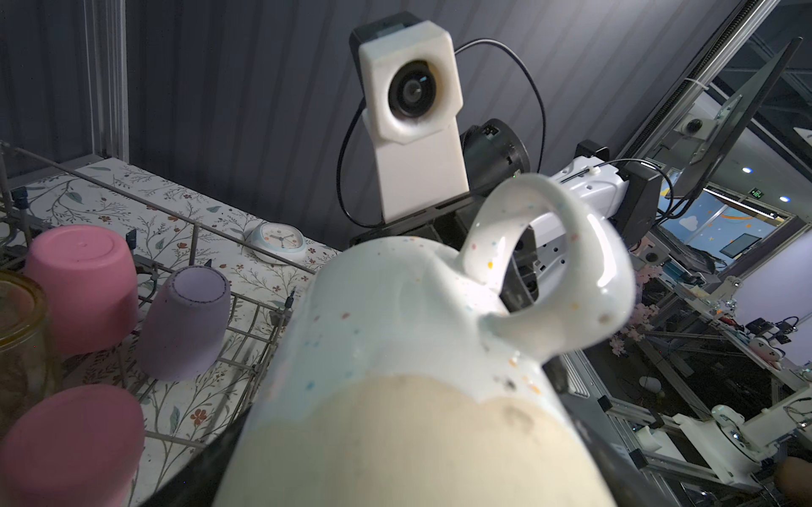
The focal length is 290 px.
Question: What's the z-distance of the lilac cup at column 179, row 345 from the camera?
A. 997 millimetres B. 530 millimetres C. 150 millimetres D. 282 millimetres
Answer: D

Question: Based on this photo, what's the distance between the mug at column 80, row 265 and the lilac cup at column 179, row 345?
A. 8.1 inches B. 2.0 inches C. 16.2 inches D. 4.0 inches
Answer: D

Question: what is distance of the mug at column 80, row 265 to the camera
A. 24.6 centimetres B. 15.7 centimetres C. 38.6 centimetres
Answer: A

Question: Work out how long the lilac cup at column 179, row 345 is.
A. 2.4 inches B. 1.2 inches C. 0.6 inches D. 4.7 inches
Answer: D

